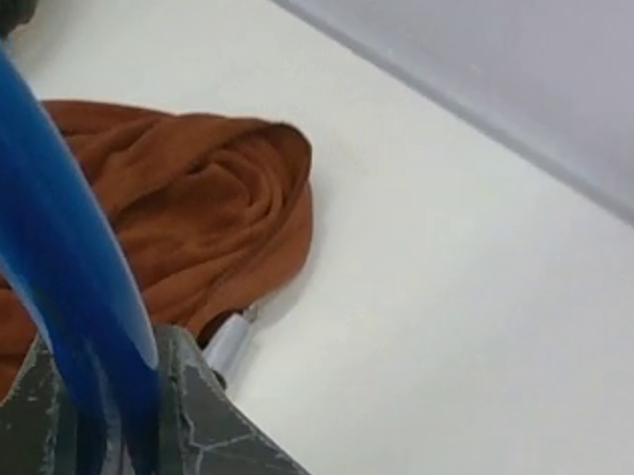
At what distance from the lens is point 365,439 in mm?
462

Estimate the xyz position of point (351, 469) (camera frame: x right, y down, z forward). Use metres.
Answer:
(0.015, 0.117, 0.449)

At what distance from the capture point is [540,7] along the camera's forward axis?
60.2cm

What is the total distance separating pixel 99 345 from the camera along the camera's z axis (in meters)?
0.093

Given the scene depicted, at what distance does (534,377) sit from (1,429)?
0.445m

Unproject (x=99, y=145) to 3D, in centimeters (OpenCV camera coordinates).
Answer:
(-13.6, -5.7, 53.3)

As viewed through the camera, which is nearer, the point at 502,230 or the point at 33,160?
the point at 33,160

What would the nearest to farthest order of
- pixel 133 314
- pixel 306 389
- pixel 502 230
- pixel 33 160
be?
1. pixel 33 160
2. pixel 133 314
3. pixel 306 389
4. pixel 502 230

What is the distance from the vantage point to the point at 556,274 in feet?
1.843

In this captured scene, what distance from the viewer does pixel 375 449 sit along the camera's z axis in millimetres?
459

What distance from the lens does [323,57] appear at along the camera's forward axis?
673mm

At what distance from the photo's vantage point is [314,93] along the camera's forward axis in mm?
642

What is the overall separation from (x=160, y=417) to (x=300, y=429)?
1.196ft

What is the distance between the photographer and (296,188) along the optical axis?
0.528 meters

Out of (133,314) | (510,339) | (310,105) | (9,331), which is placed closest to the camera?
(133,314)

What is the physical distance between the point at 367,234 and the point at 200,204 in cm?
10.6

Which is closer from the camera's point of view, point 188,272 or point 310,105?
point 188,272

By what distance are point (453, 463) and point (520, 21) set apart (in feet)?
1.009

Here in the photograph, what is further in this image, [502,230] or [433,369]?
[502,230]

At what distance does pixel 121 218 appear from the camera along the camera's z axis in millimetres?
519

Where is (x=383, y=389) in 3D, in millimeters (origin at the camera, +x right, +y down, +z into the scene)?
(33, 82, 484)

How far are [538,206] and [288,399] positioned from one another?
22.7 centimetres

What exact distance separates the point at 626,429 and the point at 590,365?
0.040 m
